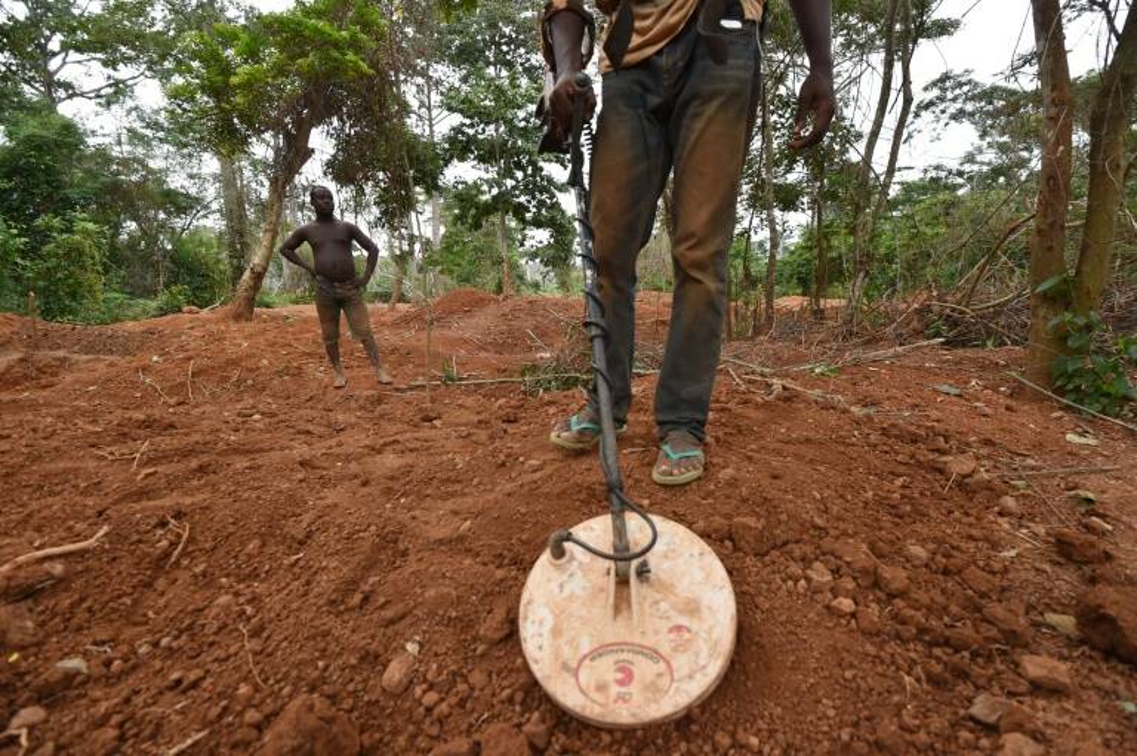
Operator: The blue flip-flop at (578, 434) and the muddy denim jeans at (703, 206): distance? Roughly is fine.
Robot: 2ft
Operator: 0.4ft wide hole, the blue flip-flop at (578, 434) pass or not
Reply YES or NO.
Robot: YES
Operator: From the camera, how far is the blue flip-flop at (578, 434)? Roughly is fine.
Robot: 5ft
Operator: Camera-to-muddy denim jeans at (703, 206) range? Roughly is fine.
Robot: 4ft
